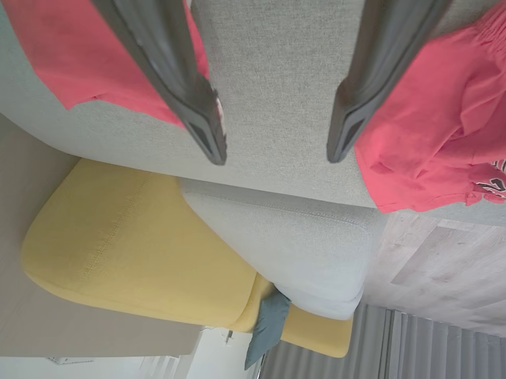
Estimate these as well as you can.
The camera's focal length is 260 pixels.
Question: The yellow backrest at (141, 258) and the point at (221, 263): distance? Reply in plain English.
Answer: It comes to 18.7 inches.

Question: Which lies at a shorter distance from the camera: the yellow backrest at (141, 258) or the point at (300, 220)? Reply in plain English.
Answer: Looks like the point at (300, 220).

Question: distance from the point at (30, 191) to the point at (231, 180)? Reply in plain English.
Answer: roughly 25.7 inches

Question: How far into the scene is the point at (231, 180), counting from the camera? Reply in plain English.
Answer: Somewhere near 18.5 inches.

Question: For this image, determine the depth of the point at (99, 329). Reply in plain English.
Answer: The depth is 41.6 inches.

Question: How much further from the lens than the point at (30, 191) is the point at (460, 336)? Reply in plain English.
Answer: Close to 78.4 inches.

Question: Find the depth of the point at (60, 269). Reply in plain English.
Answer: Its depth is about 25.5 inches.

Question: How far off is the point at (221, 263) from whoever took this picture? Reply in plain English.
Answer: 45.8 inches.

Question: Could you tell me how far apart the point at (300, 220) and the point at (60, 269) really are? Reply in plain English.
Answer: Close to 22.9 inches.

